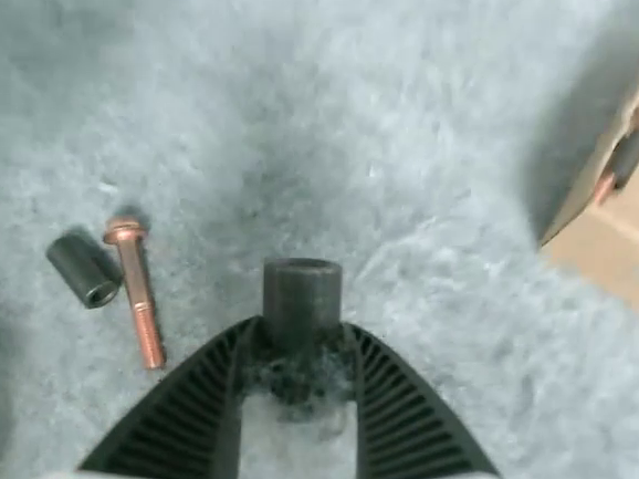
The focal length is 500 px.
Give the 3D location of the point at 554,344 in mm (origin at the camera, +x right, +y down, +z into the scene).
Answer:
(107, 48, 227)

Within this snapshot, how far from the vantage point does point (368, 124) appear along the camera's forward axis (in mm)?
269

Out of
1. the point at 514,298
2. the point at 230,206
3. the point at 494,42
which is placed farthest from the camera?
the point at 494,42

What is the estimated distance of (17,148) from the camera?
0.27m

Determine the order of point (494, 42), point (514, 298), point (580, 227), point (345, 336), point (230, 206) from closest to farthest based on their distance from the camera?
1. point (345, 336)
2. point (580, 227)
3. point (514, 298)
4. point (230, 206)
5. point (494, 42)

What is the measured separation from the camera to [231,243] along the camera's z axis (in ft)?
0.81

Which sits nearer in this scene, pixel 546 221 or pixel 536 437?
pixel 536 437

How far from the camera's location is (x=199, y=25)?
11.55 inches

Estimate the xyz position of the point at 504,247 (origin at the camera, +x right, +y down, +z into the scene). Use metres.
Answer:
(0.091, 0.004, 0.244)

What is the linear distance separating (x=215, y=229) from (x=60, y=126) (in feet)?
0.35

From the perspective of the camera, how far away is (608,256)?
0.21 meters

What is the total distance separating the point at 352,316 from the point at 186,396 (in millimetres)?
144

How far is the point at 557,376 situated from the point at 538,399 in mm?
14

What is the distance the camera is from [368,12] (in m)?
0.29

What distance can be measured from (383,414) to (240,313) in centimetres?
14.8

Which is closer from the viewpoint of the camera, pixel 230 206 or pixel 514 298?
pixel 514 298

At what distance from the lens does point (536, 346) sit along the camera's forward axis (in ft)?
0.74

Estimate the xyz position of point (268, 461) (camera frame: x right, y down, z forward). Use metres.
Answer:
(-0.022, 0.095, 0.214)

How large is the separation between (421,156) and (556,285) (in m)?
0.09

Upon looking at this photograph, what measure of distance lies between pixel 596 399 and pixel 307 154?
178 millimetres

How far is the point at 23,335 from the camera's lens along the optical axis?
23.6cm

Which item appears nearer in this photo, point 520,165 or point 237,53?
point 520,165

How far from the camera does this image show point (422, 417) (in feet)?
0.31
